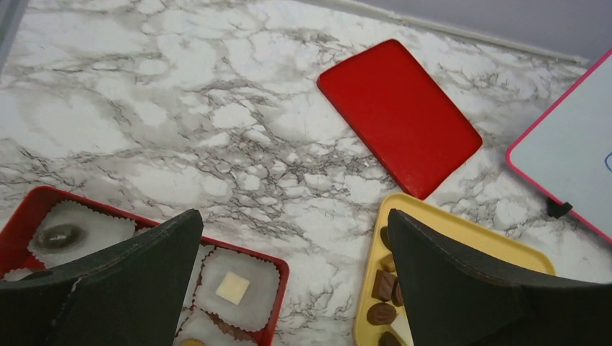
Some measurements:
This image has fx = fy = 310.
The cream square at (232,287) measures 1.1 in across.
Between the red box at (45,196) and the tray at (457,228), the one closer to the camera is the red box.
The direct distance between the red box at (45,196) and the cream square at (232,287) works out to 7.8 in.
